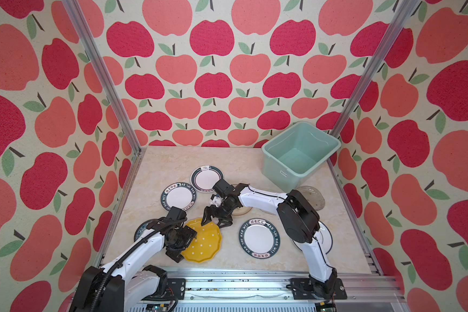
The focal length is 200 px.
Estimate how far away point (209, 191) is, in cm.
102.4
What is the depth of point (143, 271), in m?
0.64
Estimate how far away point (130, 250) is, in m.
0.49
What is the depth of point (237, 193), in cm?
71.2
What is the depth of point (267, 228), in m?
0.90
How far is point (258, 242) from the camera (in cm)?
86.4
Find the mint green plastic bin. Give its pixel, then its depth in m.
(286, 159), 1.192 m
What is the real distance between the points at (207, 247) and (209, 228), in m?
0.09
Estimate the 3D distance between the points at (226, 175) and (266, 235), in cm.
37.8
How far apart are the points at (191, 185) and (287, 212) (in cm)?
60.7
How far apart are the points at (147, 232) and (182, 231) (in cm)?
22.4
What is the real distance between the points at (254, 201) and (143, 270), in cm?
43.7
